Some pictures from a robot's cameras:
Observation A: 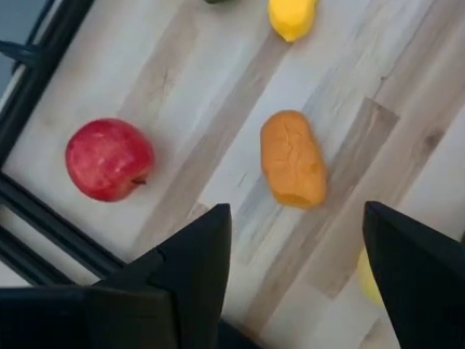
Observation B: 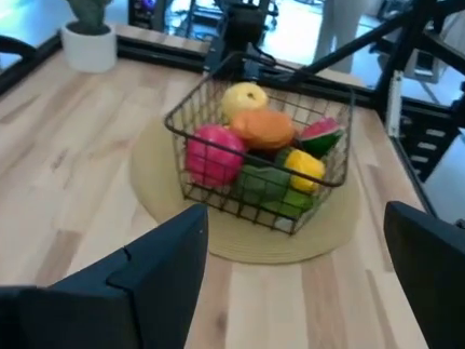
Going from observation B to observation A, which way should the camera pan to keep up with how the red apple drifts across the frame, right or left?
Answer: left
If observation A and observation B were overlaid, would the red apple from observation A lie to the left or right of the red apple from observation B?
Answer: left
